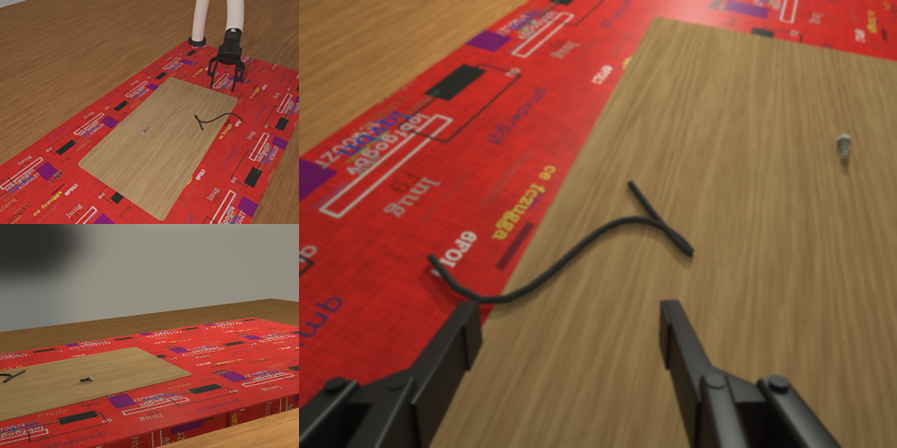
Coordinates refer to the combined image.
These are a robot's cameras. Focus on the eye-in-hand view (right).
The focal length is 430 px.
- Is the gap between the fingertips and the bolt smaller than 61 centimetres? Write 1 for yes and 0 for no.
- 1
